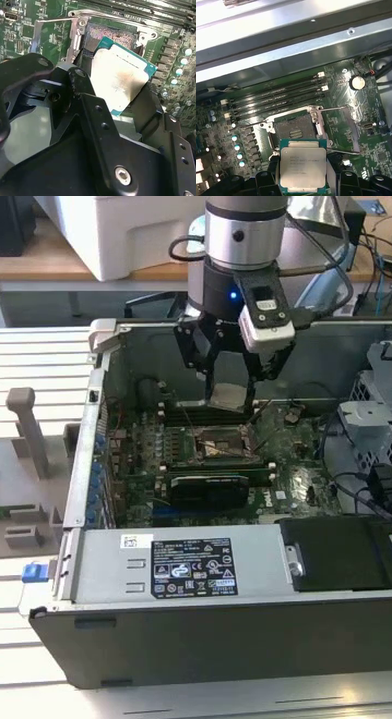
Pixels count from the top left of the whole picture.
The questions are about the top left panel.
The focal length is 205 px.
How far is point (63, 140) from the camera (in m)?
0.078
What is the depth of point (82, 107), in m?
0.088
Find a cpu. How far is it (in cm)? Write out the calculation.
Location: (119, 79)
Edges: (92, 60), (138, 93)
Apparent size = √((138 − 92)² + (93 − 60)²) = 57 px
Actual size ≈ 4.3 cm
Depth = focal length × actual size ÷ apparent size = 205 × 4.3 ÷ 57 = 15.5 cm
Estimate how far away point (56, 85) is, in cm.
11.0
